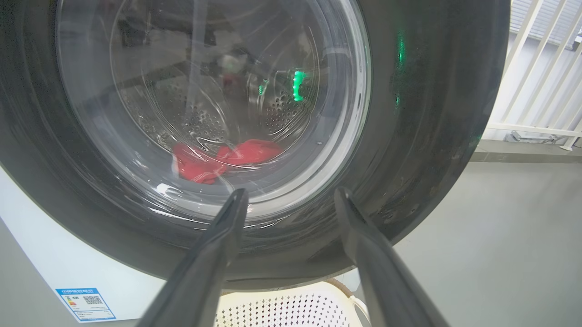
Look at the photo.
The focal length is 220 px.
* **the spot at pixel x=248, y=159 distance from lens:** 368 mm.
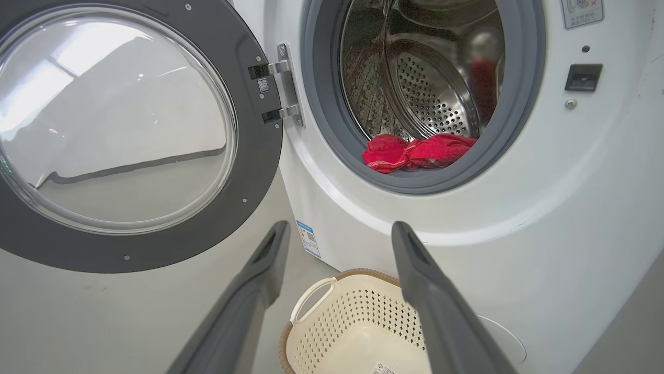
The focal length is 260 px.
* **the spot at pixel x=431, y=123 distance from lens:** 719 mm.
